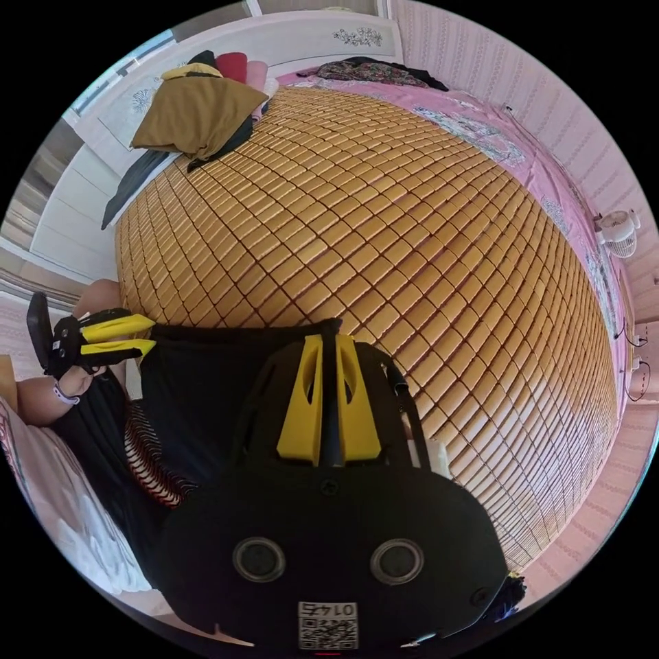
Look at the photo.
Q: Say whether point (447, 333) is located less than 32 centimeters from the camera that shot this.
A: yes
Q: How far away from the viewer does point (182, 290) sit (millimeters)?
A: 215 millimeters
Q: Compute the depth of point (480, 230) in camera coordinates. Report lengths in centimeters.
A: 19.6 centimeters
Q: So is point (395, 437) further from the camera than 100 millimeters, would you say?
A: no
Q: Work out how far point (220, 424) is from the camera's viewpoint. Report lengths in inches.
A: 7.1 inches
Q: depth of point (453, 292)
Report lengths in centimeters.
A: 19.4 centimeters
